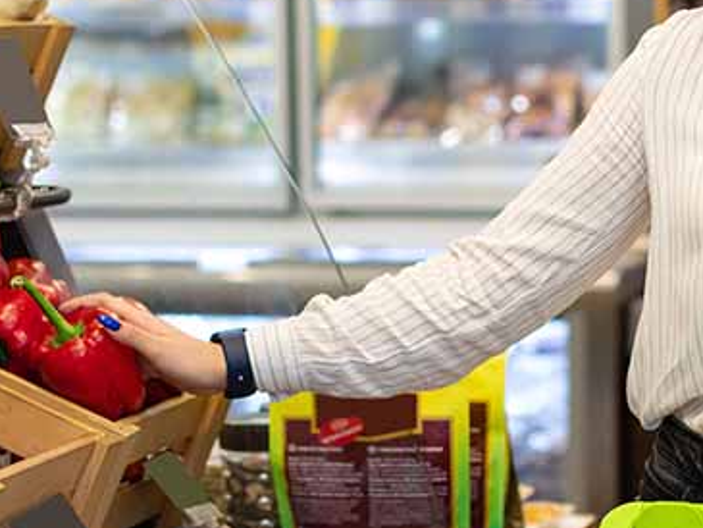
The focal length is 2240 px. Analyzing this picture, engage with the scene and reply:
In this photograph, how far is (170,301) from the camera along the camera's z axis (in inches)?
117

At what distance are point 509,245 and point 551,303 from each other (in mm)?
82

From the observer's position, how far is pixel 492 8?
575 centimetres

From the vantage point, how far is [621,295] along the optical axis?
15.9ft

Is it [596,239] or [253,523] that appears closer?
[596,239]

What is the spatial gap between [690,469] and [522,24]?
394 cm

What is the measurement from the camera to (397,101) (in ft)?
20.0

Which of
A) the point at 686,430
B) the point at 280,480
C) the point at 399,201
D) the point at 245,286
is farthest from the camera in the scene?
the point at 399,201

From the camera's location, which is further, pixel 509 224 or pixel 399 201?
pixel 399 201

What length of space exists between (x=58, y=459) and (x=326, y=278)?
2798 mm

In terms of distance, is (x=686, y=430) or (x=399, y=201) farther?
(x=399, y=201)

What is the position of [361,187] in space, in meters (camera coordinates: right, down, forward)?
(0.03, -0.20, 5.81)

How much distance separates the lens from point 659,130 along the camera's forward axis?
2.29 metres

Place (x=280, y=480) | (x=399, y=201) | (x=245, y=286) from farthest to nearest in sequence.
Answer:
(x=399, y=201), (x=245, y=286), (x=280, y=480)

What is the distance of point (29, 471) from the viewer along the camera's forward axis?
207 cm

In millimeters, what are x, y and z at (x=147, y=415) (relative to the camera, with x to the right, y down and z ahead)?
(-213, 159, 2373)

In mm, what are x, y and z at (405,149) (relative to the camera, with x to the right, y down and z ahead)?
(144, -304, 5950)

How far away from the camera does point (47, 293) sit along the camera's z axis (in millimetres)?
2421

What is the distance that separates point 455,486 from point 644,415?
20.3 inches

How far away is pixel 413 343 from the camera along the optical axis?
7.68 feet

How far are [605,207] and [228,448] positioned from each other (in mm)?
871

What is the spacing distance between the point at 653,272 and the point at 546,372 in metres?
3.01

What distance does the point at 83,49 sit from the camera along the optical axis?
626cm
